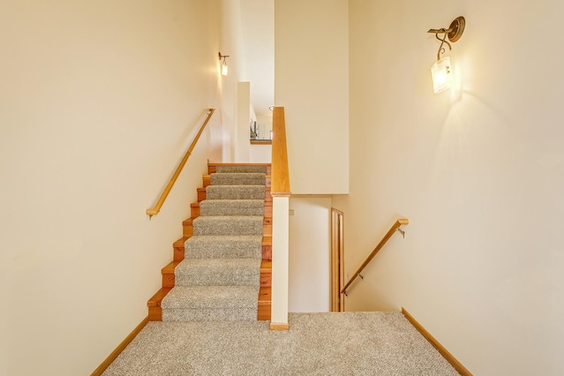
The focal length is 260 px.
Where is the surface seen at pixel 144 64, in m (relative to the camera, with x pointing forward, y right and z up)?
(2.01, -1.05, 0.94)

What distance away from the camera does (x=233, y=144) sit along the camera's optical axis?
6.14 m

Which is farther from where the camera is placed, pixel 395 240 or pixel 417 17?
pixel 395 240

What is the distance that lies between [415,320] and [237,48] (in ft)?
22.5

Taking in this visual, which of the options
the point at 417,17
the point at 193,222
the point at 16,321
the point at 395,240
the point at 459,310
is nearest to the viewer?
the point at 16,321

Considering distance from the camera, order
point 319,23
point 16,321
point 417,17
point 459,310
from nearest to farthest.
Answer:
1. point 16,321
2. point 459,310
3. point 417,17
4. point 319,23

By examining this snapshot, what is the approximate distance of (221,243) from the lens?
2.54 m

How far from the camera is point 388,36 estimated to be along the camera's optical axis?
2.44 m

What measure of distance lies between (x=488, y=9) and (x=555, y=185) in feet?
3.06

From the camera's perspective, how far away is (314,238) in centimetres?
513

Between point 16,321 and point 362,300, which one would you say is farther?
point 362,300

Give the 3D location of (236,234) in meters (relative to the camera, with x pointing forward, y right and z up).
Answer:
(2.78, -0.47, -0.49)

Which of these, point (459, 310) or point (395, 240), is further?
point (395, 240)

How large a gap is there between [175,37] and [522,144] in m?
2.92

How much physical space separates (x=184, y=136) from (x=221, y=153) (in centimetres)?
190

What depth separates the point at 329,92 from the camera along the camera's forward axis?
3647mm

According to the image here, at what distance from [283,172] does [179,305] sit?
129 centimetres

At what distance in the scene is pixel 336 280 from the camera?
4.83 meters

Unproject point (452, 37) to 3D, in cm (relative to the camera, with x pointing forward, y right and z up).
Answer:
(156, 100, 89)

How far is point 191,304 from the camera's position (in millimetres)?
2014

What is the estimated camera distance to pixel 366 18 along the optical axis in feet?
9.70

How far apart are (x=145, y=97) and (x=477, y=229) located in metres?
2.36

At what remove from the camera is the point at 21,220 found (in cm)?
105
